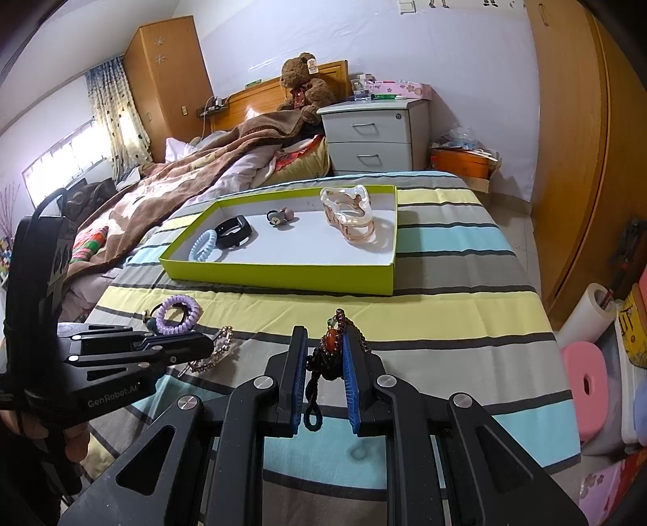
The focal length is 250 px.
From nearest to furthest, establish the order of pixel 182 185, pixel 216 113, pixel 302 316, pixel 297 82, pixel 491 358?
pixel 491 358, pixel 302 316, pixel 182 185, pixel 297 82, pixel 216 113

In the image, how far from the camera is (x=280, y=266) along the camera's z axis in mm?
210

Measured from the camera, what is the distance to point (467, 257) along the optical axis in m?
0.215

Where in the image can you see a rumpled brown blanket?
[170,182]

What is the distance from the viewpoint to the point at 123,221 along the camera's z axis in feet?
2.630

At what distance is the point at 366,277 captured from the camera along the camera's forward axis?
0.194m

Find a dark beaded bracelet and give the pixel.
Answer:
[332,344]

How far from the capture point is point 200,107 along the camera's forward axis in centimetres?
174.3

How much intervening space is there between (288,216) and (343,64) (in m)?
1.310

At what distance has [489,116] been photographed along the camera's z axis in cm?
86.6

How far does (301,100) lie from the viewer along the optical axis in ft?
3.465

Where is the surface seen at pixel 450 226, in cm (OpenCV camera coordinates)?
(14.9, -5.3, 25.8)

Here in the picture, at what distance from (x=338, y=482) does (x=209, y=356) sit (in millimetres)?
128

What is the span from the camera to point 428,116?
3.334 ft

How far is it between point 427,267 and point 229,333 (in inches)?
7.43

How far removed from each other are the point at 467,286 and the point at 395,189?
14.6 cm

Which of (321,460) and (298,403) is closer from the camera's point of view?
(298,403)

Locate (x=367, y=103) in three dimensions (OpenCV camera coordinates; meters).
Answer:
(0.196, -0.722, 0.878)

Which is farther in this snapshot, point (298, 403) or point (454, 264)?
point (454, 264)
